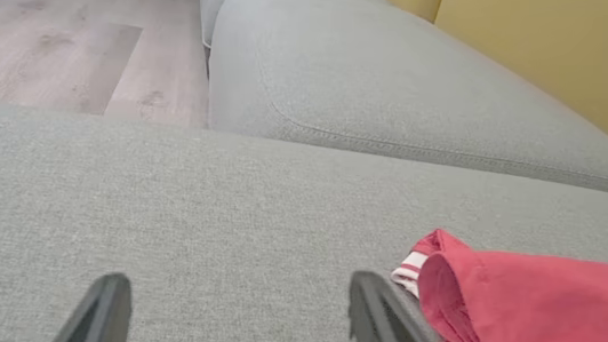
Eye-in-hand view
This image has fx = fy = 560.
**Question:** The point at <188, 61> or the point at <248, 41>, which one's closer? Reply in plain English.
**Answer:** Closer: the point at <248, 41>

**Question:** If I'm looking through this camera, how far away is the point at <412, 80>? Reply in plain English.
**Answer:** It's about 80.4 centimetres away.

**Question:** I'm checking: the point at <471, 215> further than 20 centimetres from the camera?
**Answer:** Yep.

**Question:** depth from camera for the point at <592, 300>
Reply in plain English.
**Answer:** Looks like 24.3 centimetres.

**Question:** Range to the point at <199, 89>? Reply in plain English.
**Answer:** 174.0 centimetres, roughly.

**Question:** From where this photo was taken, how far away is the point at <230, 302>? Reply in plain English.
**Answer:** 24.8 centimetres or so.

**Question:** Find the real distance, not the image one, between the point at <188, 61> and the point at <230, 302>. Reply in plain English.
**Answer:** Approximately 184.0 centimetres.

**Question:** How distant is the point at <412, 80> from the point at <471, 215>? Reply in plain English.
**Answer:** I get 43.9 centimetres.

